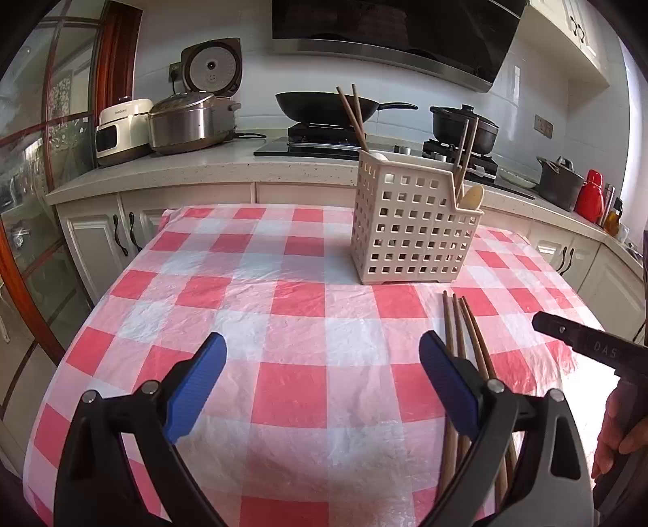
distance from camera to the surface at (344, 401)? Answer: I'd estimate 176mm.
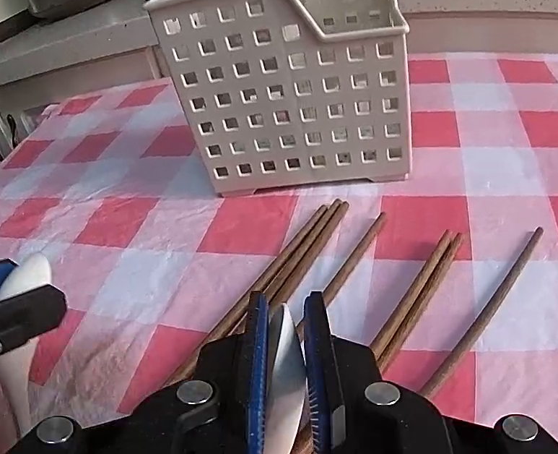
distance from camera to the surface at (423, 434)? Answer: I'd estimate 70mm.
